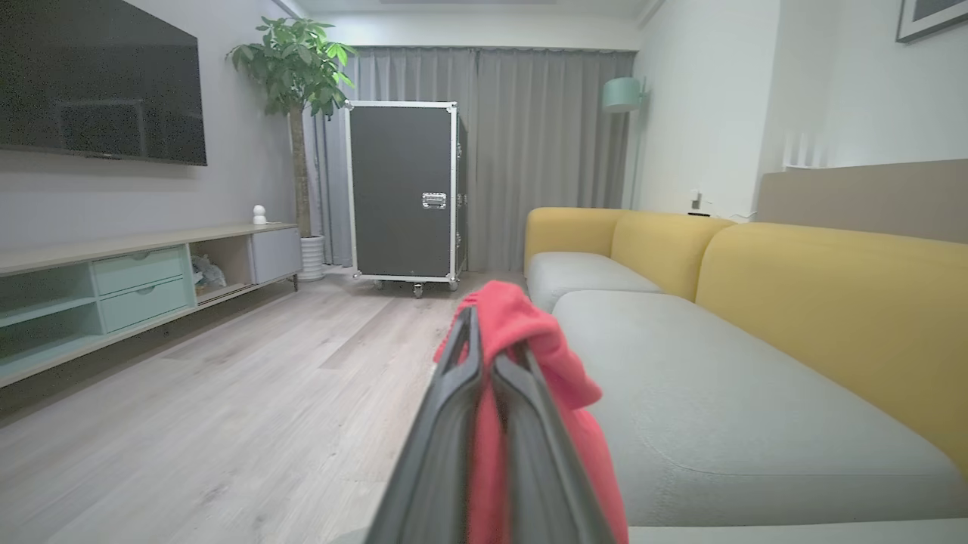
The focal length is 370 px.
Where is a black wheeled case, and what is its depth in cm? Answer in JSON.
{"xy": [400, 188], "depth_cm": 240.2}
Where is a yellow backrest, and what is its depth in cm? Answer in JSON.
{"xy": [833, 301], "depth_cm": 90.1}
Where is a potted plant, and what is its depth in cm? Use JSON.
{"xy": [295, 46], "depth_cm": 238.5}
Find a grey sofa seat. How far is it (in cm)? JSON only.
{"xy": [719, 392], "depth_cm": 73.1}
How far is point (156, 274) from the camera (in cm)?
154.8
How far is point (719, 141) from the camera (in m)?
1.918
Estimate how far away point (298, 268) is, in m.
2.585
